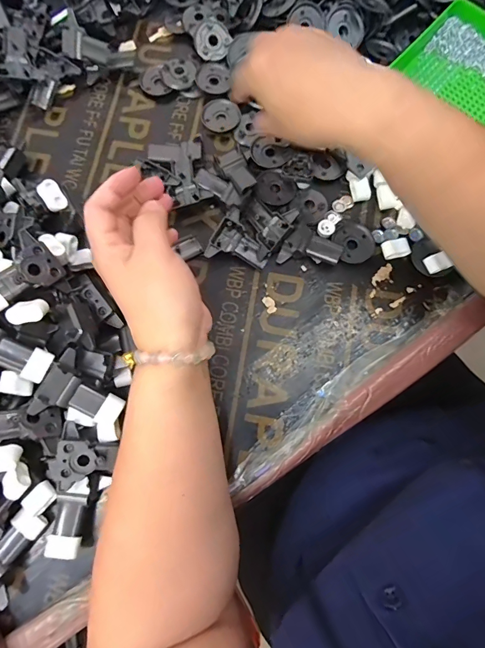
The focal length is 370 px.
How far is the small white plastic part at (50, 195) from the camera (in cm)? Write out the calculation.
Endpoints: (43, 180), (63, 210)
True size ≈ 3.2 cm
Apparent size = √((63 − 43)² + (210 − 180)²) = 36 px
Distance = focal length × true size ÷ apparent size = 370 × 3.2 ÷ 36 = 32.9 cm
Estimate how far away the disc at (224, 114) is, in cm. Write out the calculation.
Endpoints: (201, 115), (241, 115)
True size ≈ 4.5 cm
Apparent size = 241 − 201 = 40 px
Distance = focal length × true size ÷ apparent size = 370 × 4.5 ÷ 40 = 41.6 cm
